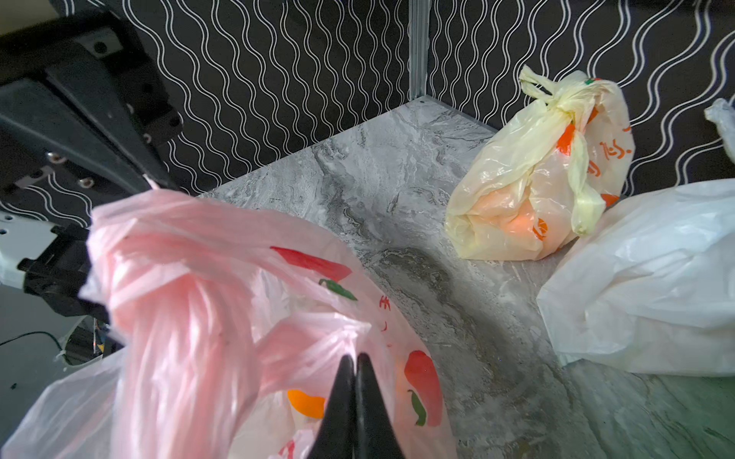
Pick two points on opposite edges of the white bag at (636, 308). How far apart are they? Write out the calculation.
Real size ≈ 16.0 cm
Edges: (636, 196), (636, 371)
Size in the image = 371 - 196 = 175 px
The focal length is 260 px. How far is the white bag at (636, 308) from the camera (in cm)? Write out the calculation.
Depth = focal length · real size / size in the image = 260 · 16.0 / 175 = 23.8 cm
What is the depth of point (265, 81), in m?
0.587
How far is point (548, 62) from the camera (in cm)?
46.4
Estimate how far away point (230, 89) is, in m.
0.562
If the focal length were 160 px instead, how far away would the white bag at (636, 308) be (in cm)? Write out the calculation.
Depth = focal length · real size / size in the image = 160 · 16.0 / 175 = 14.6 cm
